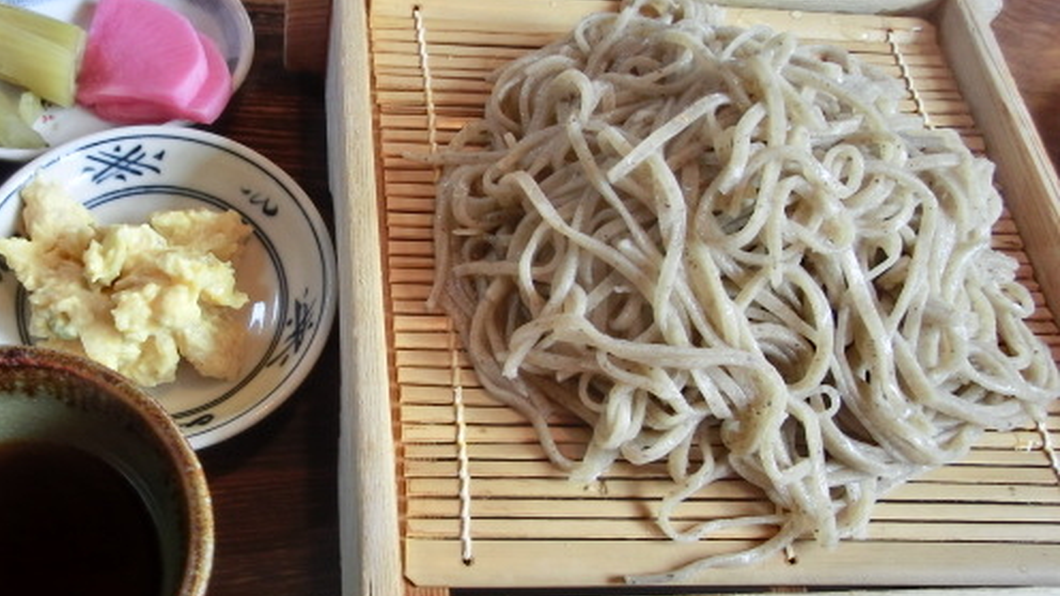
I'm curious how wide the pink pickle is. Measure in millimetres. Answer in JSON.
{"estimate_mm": 43}

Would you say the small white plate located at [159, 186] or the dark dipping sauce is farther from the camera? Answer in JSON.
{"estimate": "small white plate"}

